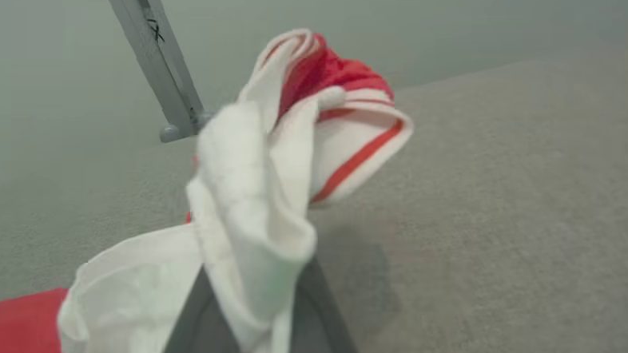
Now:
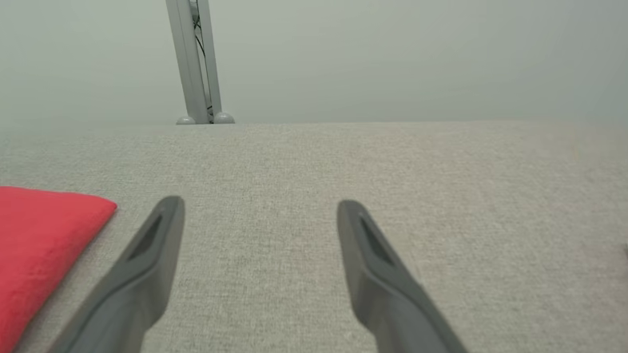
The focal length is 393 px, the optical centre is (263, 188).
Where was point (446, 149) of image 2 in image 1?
[467, 118]
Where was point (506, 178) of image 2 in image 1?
[556, 146]
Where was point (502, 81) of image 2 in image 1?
[511, 4]
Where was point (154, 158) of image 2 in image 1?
[116, 205]
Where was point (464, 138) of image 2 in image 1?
[486, 96]
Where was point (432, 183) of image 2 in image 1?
[460, 174]
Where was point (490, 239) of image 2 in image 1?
[558, 251]
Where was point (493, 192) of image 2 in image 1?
[544, 173]
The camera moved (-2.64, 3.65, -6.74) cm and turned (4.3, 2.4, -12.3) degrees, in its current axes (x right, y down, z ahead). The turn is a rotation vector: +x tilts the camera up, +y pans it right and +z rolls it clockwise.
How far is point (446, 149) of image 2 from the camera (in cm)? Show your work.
Match in image 1: (467, 118)
Lens distortion: small
Without the rotation = (467, 118) rotated by (-4.3, -2.4, 12.3) degrees = (452, 191)
Disparity in y = 191 - 149 = 42 px
Pixels from centre = 191 - 188 = 3 px
Depth = (focal length * move down - pixels from centre * move ahead) / disparity = (393 * 3.65 - 3 * (-6.74)) / 42 = (1434.45 - (-20.22)) / 42 = 1454.67 / 42 = 34.6 cm
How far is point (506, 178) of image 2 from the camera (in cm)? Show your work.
Match in image 1: (556, 146)
Lens distortion: too large to triangulate
Depth: about 29.8 cm
